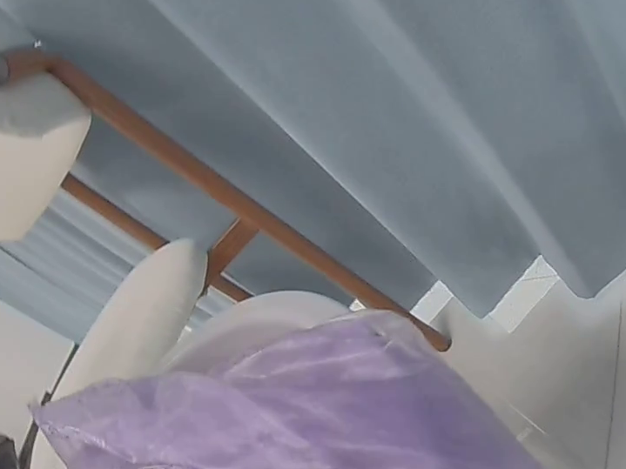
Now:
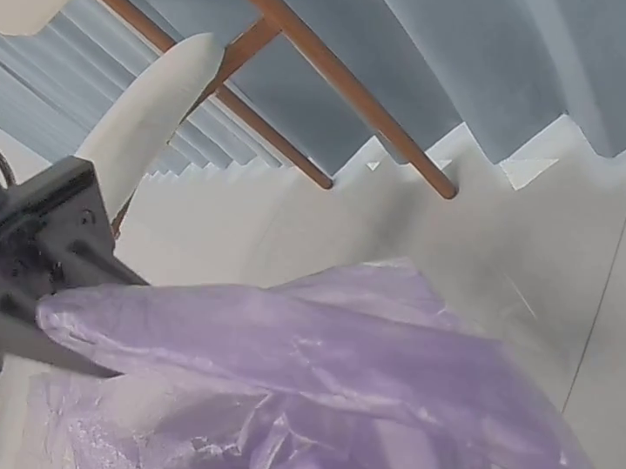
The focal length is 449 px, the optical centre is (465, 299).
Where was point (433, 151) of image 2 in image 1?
[417, 310]
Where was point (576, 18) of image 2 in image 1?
[533, 182]
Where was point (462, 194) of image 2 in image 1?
[455, 345]
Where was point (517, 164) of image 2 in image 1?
[502, 312]
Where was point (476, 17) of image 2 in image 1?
[438, 188]
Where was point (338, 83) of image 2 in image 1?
[318, 269]
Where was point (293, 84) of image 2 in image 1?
[275, 261]
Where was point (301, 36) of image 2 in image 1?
[276, 234]
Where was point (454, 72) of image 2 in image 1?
[427, 242]
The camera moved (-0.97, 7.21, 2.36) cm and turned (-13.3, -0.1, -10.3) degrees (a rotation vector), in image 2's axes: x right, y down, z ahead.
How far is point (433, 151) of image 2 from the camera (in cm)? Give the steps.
In image 1: (417, 310)
Lens distortion: small
Without the rotation = (417, 310) rotated by (13.3, 0.1, 10.3) degrees = (425, 196)
Parallax in y = 196 − 151 = 45 px
Pixels from centre = 196 − 299 = -103 px
Depth = (focal length × move down − pixels from centre × move ahead) / parallax = (449 × 7.21 − (-103) × 2.36) / 45 = (3237.29 − (-243.08)) / 45 = 3480.37 / 45 = 77.3 cm
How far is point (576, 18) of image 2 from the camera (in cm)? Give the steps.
In image 1: (533, 182)
Lens distortion: too large to triangulate
Estimated depth ≈ 40.6 cm
